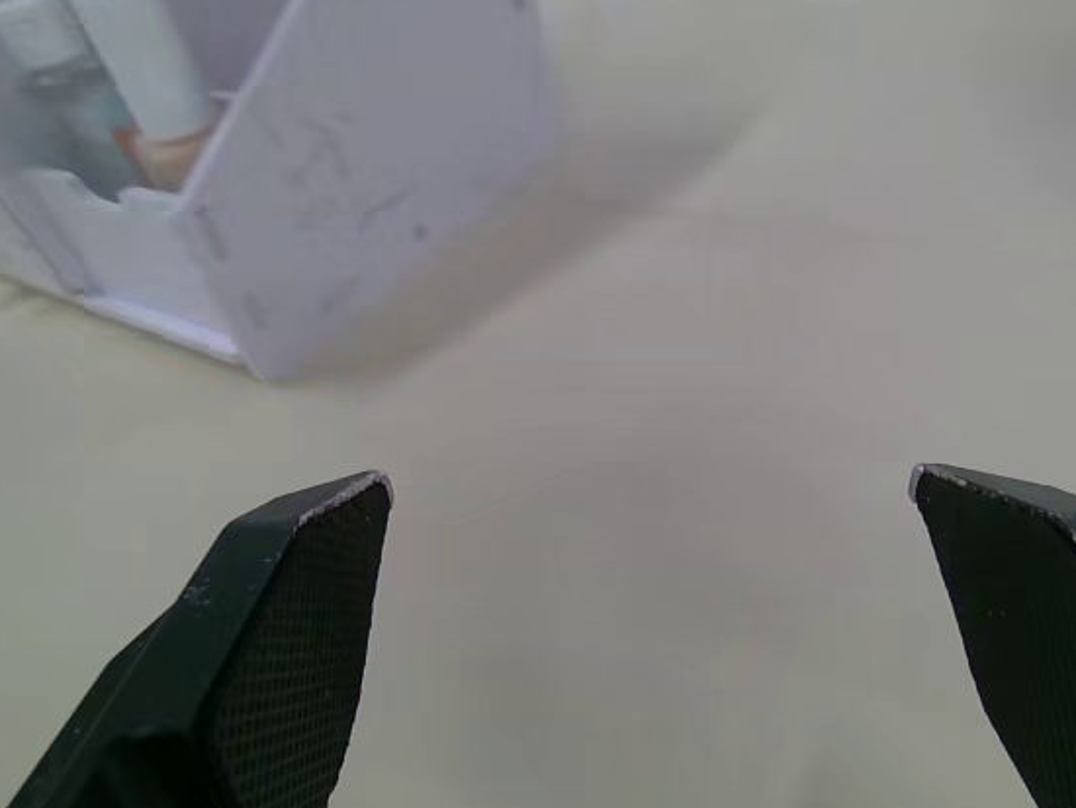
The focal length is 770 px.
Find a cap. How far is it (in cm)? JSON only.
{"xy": [122, 8], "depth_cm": 21.3}
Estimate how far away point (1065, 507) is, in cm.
7.7
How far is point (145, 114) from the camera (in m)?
0.231
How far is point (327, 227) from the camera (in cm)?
26.2
